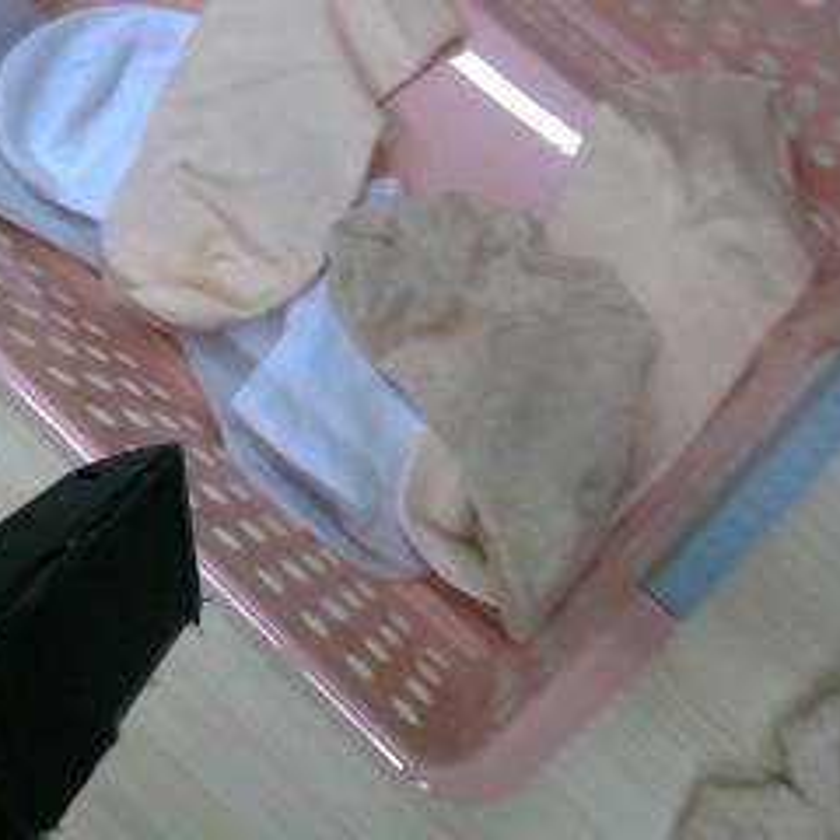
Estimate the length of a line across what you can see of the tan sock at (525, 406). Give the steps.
Physical span ≈ 12.3 cm
Edge pixels: (455, 196), (580, 571)
Apparent span = √((580 − 455)² + (571 − 196)²) = 395 px
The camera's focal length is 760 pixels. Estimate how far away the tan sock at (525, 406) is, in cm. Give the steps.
Depth = focal length × physical span ÷ apparent span = 760 × 12.3 ÷ 395 = 23.7 cm
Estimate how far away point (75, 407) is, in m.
0.183
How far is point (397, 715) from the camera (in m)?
0.174
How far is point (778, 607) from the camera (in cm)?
24.5
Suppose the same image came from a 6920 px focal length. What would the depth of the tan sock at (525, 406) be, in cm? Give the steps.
Depth = focal length × physical span ÷ apparent span = 6920 × 12.3 ÷ 395 = 215.5 cm
